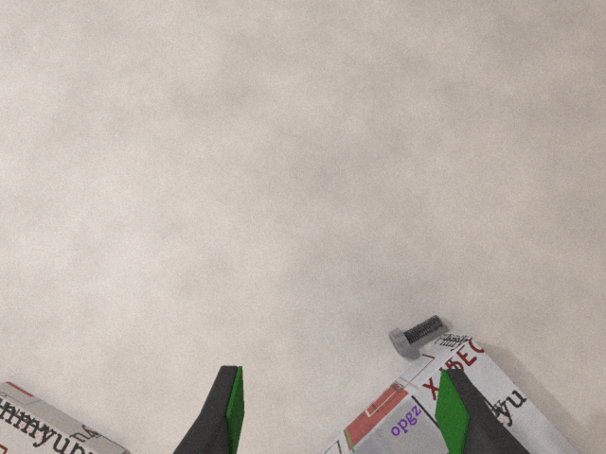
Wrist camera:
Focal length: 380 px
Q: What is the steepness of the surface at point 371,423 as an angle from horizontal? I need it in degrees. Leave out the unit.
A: 90
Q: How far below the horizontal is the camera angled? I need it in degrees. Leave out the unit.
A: 76
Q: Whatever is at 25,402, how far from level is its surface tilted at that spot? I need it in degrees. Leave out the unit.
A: 90
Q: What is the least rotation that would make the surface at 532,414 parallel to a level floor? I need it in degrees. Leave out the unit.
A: 0
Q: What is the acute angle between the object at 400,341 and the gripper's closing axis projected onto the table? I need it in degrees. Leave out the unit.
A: 28
